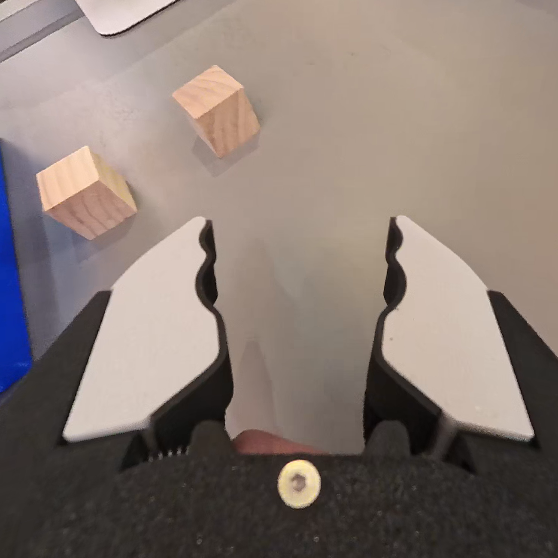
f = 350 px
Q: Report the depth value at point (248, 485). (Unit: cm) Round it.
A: approximately 5 cm
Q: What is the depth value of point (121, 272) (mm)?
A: approximately 236 mm
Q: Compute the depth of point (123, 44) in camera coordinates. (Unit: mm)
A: approximately 356 mm
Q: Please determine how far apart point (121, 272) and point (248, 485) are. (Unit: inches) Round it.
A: approximately 8 in
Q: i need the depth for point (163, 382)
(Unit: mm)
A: approximately 71 mm
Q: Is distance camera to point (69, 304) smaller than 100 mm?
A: no
